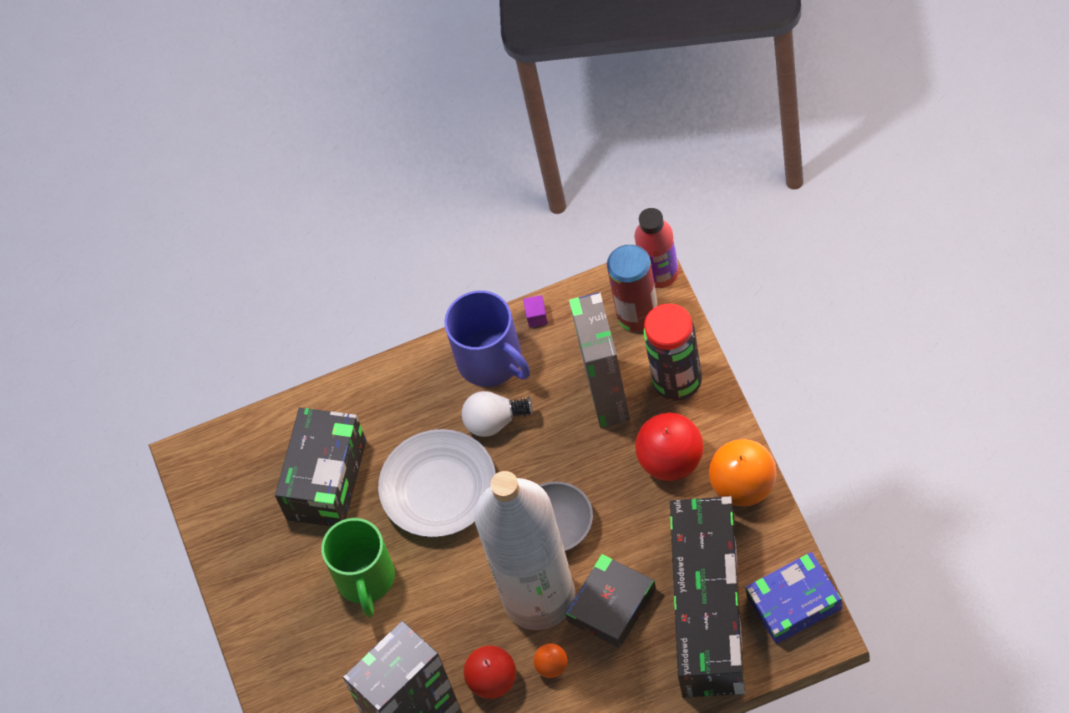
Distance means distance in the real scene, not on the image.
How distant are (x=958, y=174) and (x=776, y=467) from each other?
1.177 metres

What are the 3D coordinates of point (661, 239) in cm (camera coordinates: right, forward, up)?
(15.6, 339.8, 14.4)

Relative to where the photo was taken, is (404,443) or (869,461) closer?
(404,443)

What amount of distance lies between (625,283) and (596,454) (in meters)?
0.214

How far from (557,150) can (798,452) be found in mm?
675

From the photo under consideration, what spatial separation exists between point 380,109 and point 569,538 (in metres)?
1.424

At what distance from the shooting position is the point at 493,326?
347.7 cm

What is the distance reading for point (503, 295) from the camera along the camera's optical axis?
14.362ft

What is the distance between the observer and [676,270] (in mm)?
3479

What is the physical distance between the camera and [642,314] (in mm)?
3418

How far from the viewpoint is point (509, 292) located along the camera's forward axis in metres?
4.378

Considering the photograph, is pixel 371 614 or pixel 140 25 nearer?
pixel 371 614

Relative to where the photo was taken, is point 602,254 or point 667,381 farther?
point 602,254

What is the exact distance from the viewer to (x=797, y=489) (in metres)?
4.154

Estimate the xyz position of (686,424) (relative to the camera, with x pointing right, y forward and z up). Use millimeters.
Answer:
(182, 3315, -81)

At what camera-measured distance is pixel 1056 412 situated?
416.2 centimetres

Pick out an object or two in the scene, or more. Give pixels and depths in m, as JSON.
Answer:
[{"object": "jar", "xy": [672, 352], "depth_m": 3.295}, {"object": "box", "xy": [600, 359], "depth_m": 3.254}]

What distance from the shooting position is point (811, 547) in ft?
10.802
